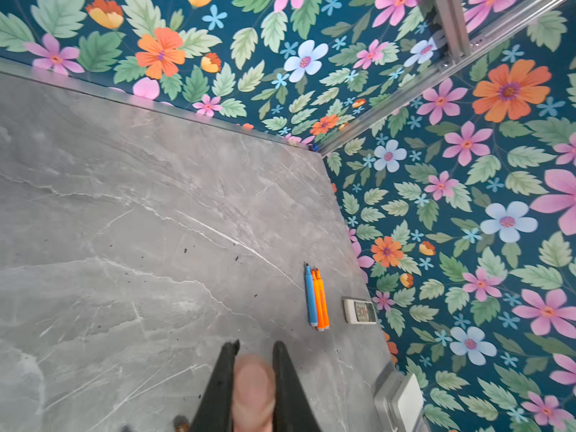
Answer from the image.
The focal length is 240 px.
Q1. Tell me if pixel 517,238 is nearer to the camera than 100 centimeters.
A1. Yes.

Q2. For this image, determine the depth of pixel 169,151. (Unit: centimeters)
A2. 38.9 centimeters.

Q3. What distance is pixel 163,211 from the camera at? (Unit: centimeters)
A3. 34.7 centimeters.

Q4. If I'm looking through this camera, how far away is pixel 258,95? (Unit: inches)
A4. 20.4 inches.

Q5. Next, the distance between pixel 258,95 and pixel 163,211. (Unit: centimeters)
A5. 31.8 centimeters.

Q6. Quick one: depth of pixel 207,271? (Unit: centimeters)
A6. 36.9 centimeters.

